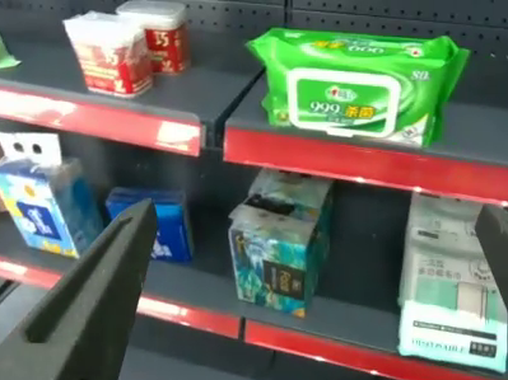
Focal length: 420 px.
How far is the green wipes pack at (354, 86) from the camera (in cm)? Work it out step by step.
Actual size: about 18.7 cm
Opposite edges: (269, 82), (451, 92)
Size in pixels = sqrt((451 - 269)^2 + (92 - 82)^2) = 182 px
Distance = focal length * actual size / size in pixels = 420 * 18.7 / 182 = 43.2 cm
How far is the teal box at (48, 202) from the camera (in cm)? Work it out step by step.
Actual size: about 18.9 cm
Opposite edges: (32, 162), (69, 255)
Size in pixels = sqrt((69 - 32)^2 + (255 - 162)^2) = 100 px
Distance = focal length * actual size / size in pixels = 420 * 18.9 / 100 = 79.4 cm
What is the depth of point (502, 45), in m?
0.63
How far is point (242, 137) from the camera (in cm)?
49.3
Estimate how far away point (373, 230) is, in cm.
92.1
